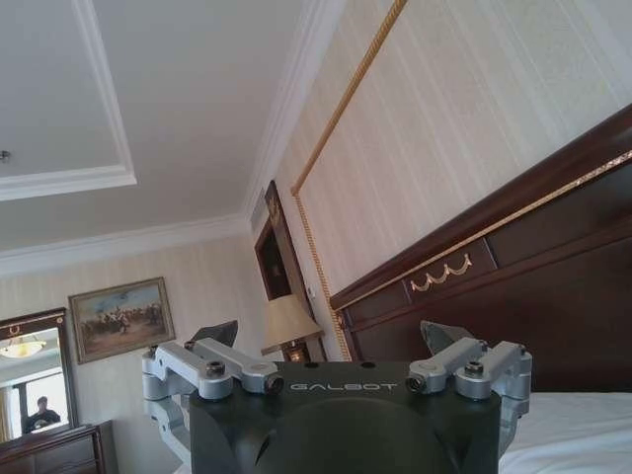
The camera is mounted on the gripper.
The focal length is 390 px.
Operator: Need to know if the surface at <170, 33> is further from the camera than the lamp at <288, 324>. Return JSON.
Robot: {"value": false}
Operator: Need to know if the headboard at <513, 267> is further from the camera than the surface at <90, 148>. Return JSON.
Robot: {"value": false}
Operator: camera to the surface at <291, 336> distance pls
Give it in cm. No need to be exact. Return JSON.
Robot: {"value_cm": 245}
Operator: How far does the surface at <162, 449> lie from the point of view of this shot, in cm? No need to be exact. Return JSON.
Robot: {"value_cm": 327}
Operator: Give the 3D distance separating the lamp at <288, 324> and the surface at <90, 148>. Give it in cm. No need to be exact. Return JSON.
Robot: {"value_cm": 181}
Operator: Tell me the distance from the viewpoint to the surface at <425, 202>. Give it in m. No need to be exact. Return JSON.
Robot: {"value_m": 1.44}
